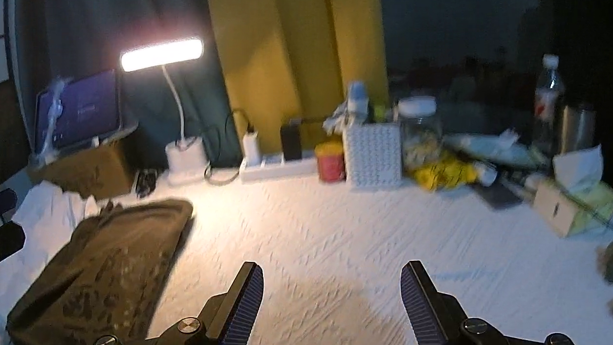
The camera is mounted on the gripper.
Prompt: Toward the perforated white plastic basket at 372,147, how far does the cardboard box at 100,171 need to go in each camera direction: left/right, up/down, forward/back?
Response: 22.6 inches to the right, then 1.2 inches up, then 1.2 inches back

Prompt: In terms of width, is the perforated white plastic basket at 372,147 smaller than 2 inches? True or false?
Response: False

